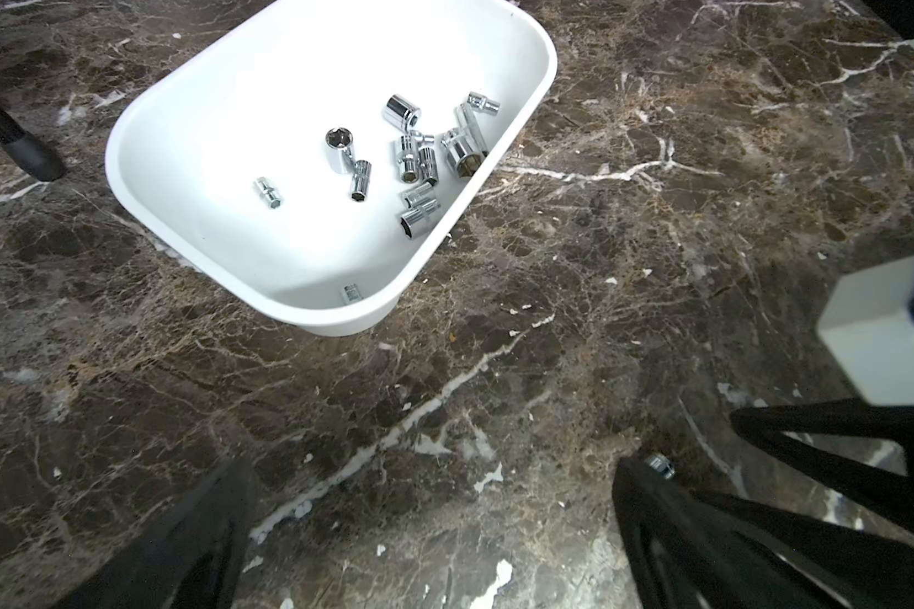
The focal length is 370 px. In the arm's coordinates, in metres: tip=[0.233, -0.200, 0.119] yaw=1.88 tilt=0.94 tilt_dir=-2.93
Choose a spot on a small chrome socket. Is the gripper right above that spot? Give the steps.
Small chrome socket: at (362, 169)
Where the gripper would land: (412, 473)
Gap right in the image ≈ -0.040 m
Gap up in the image ≈ 0.171 m
Image right, in the arm's axes = (cos(yaw), sin(yaw)) = (cos(1.88), sin(1.88)) = (-0.304, 0.953)
Image up, in the arm's axes = (-sin(yaw), cos(yaw)) = (-0.953, -0.304)
Move = gap right × image right + gap up × image up = -0.040 × (-0.304, 0.953) + 0.171 × (-0.953, -0.304) = (-0.151, -0.090) m
Target = tip + move = (0.233, -0.200) + (-0.151, -0.090) = (0.082, -0.290) m
Distance to move = √((-0.151)² + (-0.090)²) = 0.176 m
Lined up (within 0.02 m)? 0.176 ≥ 0.02, so no
